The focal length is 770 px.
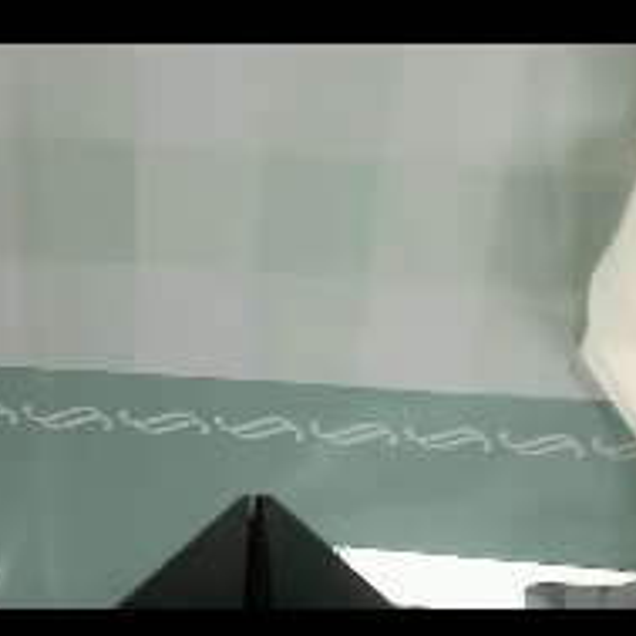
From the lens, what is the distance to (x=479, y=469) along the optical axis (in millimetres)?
312

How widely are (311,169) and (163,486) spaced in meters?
0.136

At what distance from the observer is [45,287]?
27.1cm

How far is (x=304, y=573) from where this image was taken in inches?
5.60

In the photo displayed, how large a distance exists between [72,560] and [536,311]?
211mm

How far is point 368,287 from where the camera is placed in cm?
28.3

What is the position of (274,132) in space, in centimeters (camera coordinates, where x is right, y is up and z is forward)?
(-1.5, 6.2, 26.2)

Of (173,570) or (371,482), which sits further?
(371,482)

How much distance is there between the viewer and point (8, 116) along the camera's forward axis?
0.821ft

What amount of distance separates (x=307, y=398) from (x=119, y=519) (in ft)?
0.307

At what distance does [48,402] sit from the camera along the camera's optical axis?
28.7cm

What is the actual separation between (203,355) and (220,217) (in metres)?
0.052

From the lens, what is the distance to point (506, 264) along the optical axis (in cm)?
28.6

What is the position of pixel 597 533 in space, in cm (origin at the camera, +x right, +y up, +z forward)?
(11.5, -9.0, 32.7)

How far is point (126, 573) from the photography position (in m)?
0.315

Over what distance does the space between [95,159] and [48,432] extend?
0.353 ft

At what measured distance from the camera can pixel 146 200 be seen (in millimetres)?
265

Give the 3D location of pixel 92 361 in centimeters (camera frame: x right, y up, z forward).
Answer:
(-8.4, -1.6, 28.2)

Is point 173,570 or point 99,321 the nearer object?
point 173,570

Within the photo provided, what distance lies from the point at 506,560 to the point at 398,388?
9.4cm

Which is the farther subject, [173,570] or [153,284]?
[153,284]
